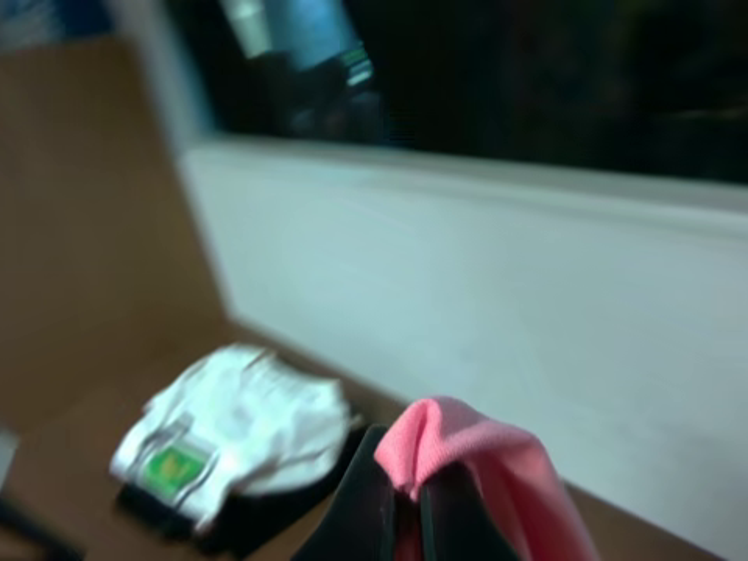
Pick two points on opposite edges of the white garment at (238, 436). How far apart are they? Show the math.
Real size ≈ 23.9 cm
Edge pixels: (189, 516), (283, 365)
Apparent size = √((283 - 189)² + (516 - 365)²) = 178 px
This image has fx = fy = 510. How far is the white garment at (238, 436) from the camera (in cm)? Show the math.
Distance = focal length × real size / apparent size = 510 × 23.9 / 178 = 68.5 cm
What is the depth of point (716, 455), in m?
0.473
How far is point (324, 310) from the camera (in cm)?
82.8
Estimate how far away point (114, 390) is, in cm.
90.8
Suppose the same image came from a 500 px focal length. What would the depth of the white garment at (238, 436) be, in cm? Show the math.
Distance = focal length × real size / apparent size = 500 × 23.9 / 178 = 67.1 cm
